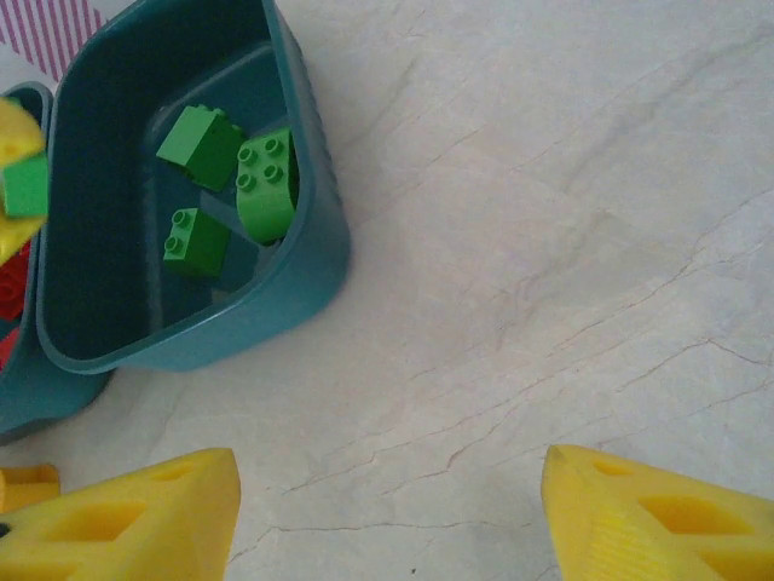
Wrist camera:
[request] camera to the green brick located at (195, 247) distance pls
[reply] ~26.6 cm.
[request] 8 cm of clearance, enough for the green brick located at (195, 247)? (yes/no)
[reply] Yes.
